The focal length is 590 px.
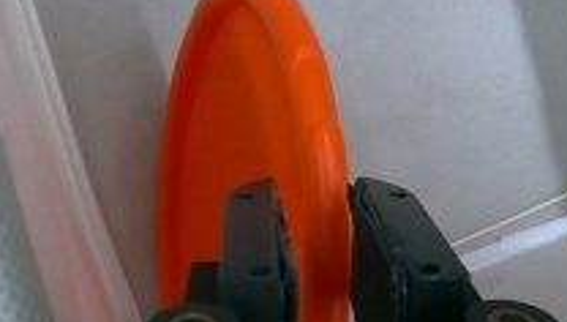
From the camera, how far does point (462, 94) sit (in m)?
0.280

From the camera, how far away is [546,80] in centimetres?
28.9

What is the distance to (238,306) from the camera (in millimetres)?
78

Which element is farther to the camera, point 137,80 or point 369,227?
point 137,80

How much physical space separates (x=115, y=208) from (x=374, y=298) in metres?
0.178

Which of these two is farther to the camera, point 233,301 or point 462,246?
point 462,246

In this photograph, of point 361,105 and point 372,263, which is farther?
point 361,105

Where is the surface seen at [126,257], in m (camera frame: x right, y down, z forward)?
(-0.066, 0.041, 0.247)

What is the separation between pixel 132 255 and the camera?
0.811 feet

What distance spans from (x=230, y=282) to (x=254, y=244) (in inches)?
0.41

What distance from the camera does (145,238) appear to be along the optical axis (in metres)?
0.249

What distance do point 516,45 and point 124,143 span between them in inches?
7.34

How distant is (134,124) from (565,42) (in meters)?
0.207

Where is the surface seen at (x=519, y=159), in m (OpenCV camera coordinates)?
(0.113, 0.000, 0.289)

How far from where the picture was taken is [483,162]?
0.285 meters

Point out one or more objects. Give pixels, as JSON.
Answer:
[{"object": "orange plate", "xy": [235, 91]}]

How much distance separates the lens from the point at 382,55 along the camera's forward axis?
0.269 m

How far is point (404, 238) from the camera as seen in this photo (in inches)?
3.45
